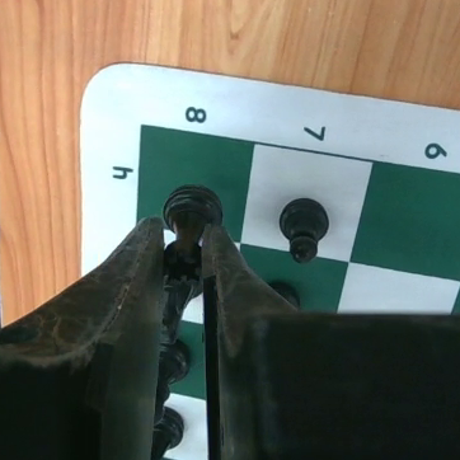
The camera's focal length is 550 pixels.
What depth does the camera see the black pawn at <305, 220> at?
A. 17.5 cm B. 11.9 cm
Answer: A
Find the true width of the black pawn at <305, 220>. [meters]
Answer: 0.015 m
